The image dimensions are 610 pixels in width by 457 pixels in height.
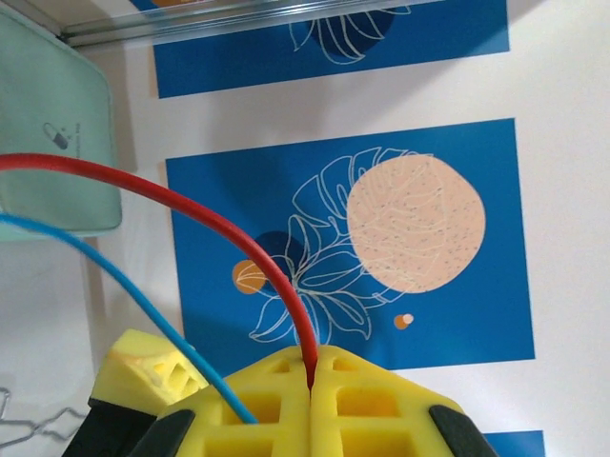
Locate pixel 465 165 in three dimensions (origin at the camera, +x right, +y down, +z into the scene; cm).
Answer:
(27.4, -10.8, 64.0)

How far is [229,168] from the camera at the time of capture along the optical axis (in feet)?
2.205

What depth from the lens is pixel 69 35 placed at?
0.659 meters

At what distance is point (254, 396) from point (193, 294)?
2.117ft

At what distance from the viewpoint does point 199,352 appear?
68.3cm

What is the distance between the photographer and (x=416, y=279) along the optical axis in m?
0.652

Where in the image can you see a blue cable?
(126, 283)

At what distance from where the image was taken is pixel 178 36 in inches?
26.24

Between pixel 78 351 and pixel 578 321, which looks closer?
pixel 78 351

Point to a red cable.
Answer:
(238,244)

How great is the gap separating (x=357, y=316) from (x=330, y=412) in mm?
616

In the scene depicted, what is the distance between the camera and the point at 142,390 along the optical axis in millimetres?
157

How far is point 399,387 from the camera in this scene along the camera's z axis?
2.77 inches

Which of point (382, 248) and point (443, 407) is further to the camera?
point (382, 248)

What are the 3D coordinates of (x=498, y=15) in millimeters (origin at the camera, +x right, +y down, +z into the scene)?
(324, -356, 621)

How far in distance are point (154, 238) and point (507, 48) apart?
69.8 centimetres

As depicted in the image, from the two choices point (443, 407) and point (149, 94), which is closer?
point (443, 407)

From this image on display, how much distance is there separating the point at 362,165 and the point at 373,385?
604 millimetres

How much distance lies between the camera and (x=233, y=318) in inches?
26.65
